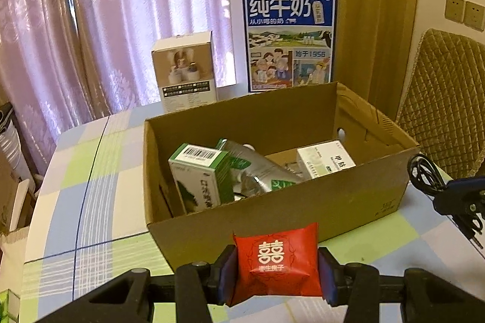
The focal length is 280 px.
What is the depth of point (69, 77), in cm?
108.5
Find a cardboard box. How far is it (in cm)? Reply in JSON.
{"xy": [284, 205], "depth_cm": 28.7}
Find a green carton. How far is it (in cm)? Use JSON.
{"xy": [203, 181], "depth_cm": 26.5}
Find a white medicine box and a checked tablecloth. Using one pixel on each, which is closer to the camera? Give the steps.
White medicine box: at (327, 164), depth ≈ 39.7 cm
Checked tablecloth: at (97, 186), depth ≈ 45.6 cm
Compare the depths: 39.7 < 45.6
Closer to the camera: white medicine box
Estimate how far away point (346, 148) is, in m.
0.504
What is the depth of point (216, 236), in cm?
27.9
